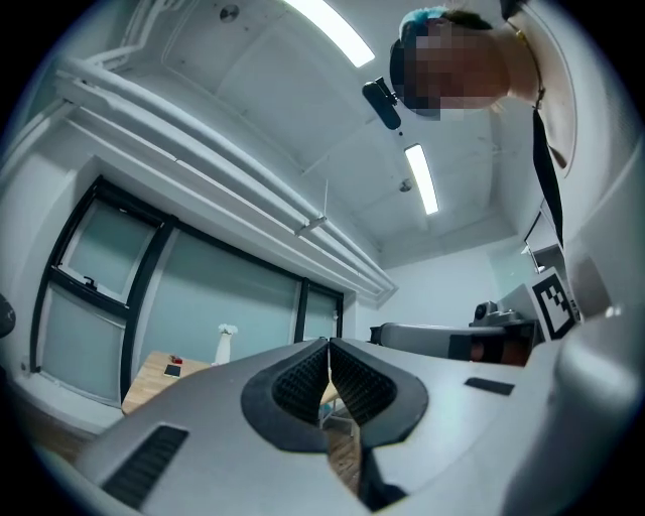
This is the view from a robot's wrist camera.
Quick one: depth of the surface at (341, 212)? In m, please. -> about 2.57 metres
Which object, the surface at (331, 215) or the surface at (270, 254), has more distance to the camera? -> the surface at (331, 215)
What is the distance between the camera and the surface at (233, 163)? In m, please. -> about 0.80 metres
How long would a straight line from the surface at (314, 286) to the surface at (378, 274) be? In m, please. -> about 1.03 metres
